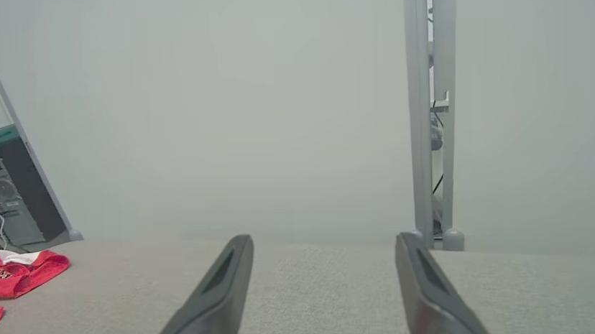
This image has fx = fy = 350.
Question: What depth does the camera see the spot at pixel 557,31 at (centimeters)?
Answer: 50.7

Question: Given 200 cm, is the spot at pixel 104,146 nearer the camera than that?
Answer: Yes.

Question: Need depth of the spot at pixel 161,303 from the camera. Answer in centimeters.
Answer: 37.9

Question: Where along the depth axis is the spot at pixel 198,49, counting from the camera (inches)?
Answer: 28.7

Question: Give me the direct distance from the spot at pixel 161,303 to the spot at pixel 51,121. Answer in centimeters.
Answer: 78.0

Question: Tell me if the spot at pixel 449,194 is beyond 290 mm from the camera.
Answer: Yes.

